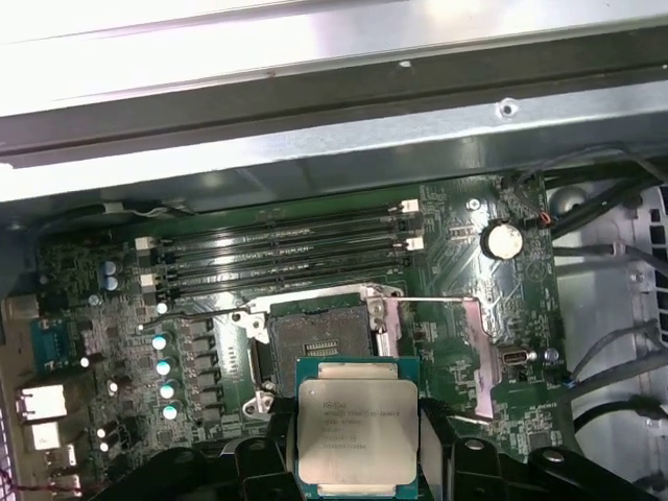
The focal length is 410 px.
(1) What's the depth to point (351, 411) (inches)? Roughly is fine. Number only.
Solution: 6
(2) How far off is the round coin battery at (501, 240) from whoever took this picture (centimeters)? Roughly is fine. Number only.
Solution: 24
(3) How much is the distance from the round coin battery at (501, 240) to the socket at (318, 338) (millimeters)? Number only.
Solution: 121
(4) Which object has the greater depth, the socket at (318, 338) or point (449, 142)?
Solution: socket at (318, 338)
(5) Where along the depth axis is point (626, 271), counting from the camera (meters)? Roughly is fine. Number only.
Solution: 0.26
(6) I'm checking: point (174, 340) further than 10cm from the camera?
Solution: yes
